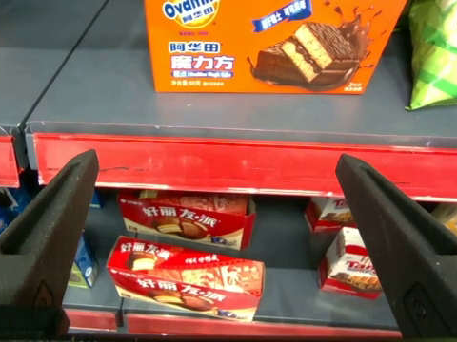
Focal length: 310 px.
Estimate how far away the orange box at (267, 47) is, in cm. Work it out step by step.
Real size ≈ 17.8 cm
Opposite edges: (149, 47), (384, 47)
Size in the image = 384 - 149 = 235 px
Distance = focal length × real size / size in the image = 310 × 17.8 / 235 = 23.5 cm
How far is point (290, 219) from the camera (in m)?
0.675
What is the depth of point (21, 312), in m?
0.062
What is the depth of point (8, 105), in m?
0.257
